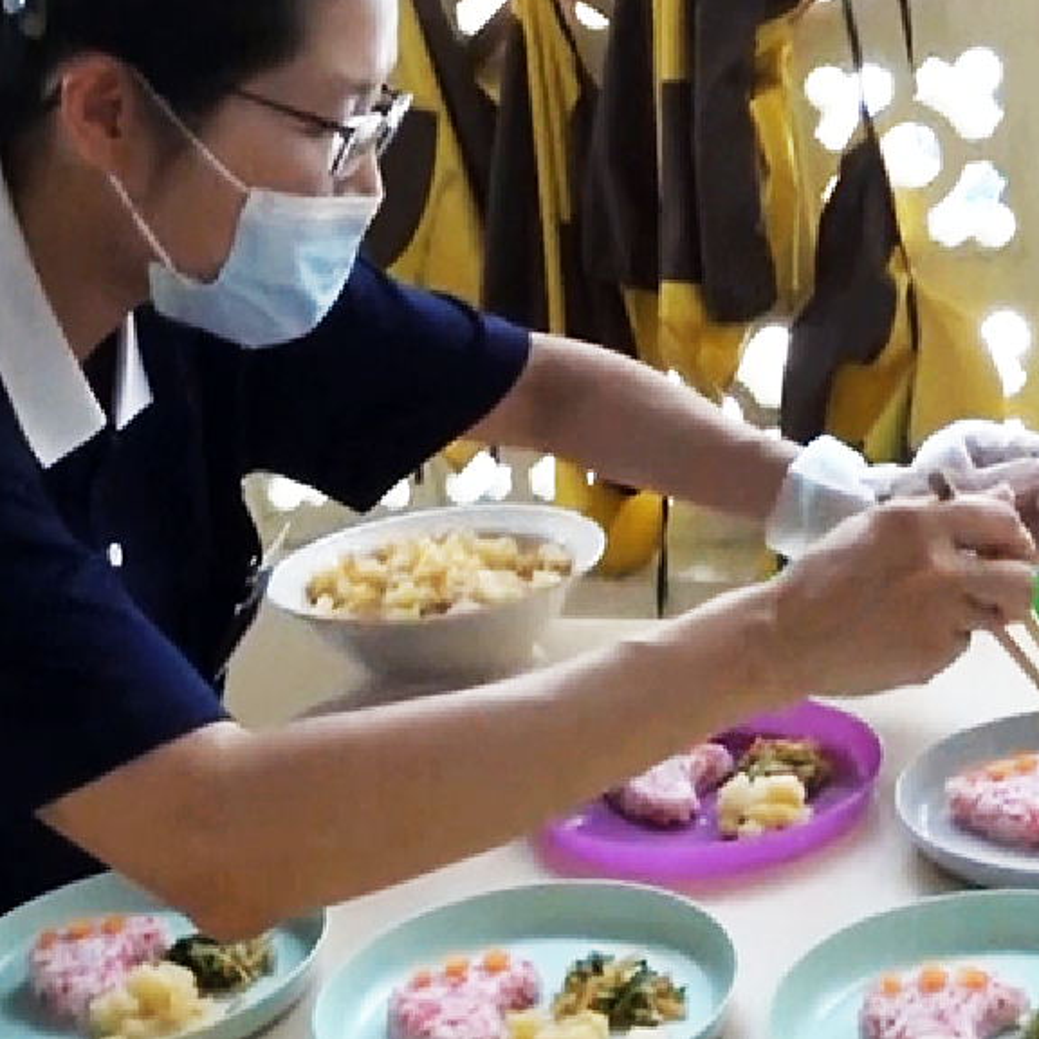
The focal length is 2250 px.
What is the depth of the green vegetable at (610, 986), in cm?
118.7
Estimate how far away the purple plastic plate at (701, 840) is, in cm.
137.8
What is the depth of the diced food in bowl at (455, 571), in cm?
167.6
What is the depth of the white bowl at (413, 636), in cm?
161.8
